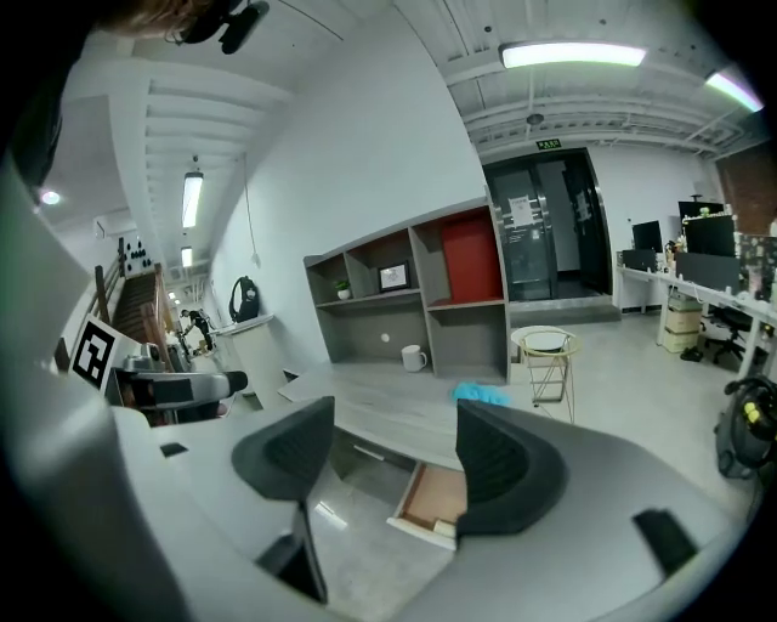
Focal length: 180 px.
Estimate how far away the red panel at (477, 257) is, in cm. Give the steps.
Actual span: about 17.6 cm
Endpoints: (445, 263), (497, 254)
Span in the image = sqrt((497 - 445)^2 + (263 - 254)^2) = 53 px
Distance from the camera = focal length * actual span / span in the image = 180 * 17.6 / 53 = 59.8 cm
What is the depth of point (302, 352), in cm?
146.2
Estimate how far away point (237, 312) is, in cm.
161.1
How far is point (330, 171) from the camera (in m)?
0.816
